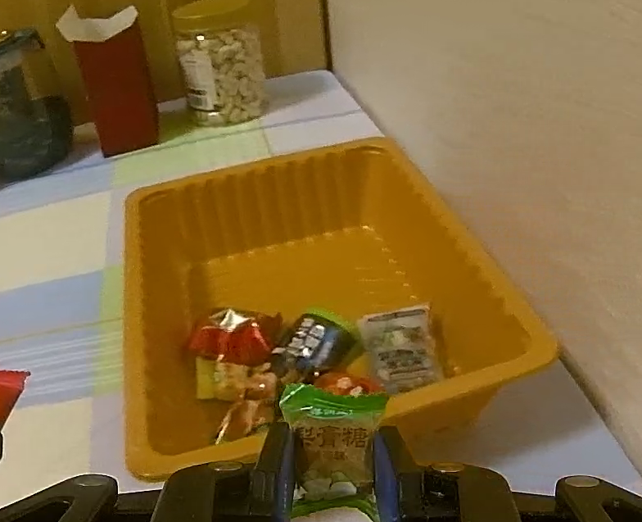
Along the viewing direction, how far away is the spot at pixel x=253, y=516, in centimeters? 8.4 cm
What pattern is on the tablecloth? The tablecloth has a pastel checked pattern in blue, green, yellow and white.
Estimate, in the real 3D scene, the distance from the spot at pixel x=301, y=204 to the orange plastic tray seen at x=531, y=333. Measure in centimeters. 24.0 cm
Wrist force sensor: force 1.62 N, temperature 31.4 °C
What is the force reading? The force reading is 1.62 N.
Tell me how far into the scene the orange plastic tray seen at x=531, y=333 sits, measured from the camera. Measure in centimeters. 29.3 cm
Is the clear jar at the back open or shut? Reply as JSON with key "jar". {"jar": "shut"}
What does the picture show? A gripper holds a green-topped wrapped snack at the edge of a yellow-orange plastic tray with other wrapped snacks in it, on a table with a jar and a red box behind.
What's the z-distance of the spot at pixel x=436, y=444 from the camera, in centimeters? 32.4 cm
